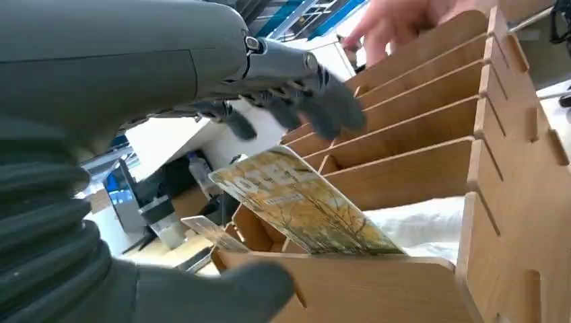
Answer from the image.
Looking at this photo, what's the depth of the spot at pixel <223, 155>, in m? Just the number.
0.93

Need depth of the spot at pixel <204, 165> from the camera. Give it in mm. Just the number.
993

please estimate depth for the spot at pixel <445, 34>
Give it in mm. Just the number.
211

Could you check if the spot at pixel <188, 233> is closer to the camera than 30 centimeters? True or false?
False.

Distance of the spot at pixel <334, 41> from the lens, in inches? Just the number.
21

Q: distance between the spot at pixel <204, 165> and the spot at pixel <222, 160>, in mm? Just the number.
84

